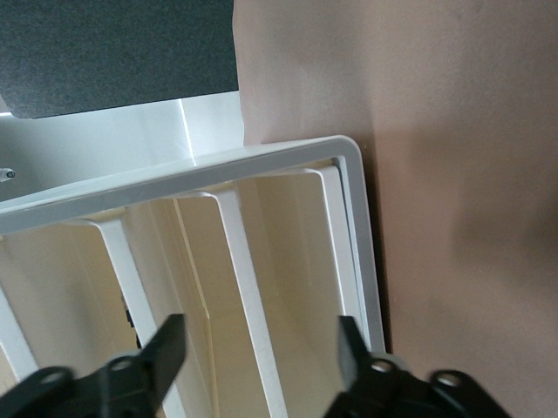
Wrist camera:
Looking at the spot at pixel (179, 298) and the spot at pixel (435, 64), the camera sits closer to the spot at pixel (435, 64).
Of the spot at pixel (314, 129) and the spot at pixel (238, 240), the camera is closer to the spot at pixel (238, 240).
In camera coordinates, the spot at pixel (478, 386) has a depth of 10.0 cm.
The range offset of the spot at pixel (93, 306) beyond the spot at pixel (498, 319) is 13.5 cm.
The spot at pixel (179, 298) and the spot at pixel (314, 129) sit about 21.2 cm from each other.
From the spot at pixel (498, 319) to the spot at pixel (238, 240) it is 13.9 cm.
